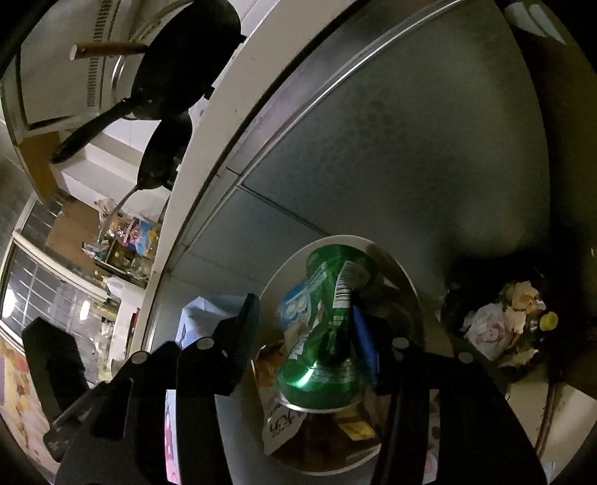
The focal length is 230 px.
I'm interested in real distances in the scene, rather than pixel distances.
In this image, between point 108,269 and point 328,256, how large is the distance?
136.6 cm

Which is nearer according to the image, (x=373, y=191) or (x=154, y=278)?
(x=373, y=191)

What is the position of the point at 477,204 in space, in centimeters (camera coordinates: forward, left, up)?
(22.1, -22.2, 4.9)

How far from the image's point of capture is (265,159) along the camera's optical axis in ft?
0.783

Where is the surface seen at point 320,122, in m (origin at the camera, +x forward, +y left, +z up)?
(0.185, -0.018, 0.109)

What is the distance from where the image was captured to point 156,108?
1.016ft

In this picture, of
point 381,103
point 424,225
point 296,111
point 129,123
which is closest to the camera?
point 381,103

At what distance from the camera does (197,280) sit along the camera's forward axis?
2.679 feet

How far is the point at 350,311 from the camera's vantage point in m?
0.108

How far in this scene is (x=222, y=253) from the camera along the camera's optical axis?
513mm

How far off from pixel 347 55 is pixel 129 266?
1379 millimetres

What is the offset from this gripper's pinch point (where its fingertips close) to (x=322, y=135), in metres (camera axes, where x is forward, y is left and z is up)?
(0.069, -0.020, 0.138)

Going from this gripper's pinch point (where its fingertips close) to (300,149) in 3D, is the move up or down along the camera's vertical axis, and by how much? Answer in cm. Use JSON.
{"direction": "up", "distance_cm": 13.2}

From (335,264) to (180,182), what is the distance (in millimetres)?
259

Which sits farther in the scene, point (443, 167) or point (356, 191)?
point (356, 191)

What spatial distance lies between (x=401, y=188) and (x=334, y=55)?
0.162m

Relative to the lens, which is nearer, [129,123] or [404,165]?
[404,165]

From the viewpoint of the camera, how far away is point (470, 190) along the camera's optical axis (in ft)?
0.676

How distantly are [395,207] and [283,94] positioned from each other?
0.606 feet

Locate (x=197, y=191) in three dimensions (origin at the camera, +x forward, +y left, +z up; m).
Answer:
(0.297, 0.147, 0.074)

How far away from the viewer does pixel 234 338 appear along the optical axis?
82mm

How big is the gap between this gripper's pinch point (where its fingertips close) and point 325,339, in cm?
3.3

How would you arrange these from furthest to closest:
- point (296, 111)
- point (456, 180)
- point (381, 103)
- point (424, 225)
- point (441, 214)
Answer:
point (424, 225)
point (441, 214)
point (456, 180)
point (296, 111)
point (381, 103)

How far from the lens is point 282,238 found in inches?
15.41

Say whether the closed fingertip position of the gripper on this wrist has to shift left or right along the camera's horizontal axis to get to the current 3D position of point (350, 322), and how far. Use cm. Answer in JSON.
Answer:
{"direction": "right", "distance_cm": 2.3}

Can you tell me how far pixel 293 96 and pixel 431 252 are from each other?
1.038 feet

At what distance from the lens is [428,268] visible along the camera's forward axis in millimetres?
394
